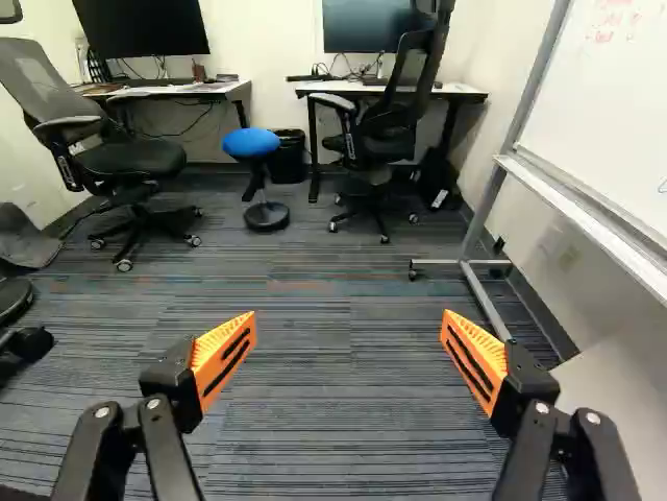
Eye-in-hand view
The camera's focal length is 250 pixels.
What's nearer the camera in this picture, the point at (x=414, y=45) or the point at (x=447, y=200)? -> That would be the point at (x=414, y=45).
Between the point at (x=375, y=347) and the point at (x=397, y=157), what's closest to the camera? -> The point at (x=375, y=347), it seems.
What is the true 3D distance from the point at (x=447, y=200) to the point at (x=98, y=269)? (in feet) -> 7.7ft or so.
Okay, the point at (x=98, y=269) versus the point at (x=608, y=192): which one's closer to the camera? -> The point at (x=608, y=192) is the nearer one.
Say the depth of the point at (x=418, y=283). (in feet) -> Close to 4.5ft.
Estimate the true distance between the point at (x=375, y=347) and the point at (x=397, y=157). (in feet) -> It's about 3.5ft.
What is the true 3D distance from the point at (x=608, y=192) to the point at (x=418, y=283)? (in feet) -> Best guess: 2.8ft.
